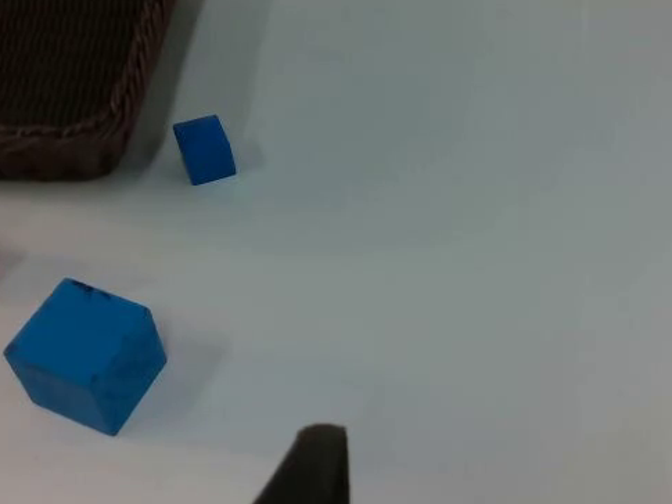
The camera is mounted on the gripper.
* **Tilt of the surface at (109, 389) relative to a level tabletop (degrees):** 90 deg
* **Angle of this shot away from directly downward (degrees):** 40 deg
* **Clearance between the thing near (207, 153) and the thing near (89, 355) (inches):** 5 inches
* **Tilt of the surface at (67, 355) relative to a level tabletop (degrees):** 2 deg
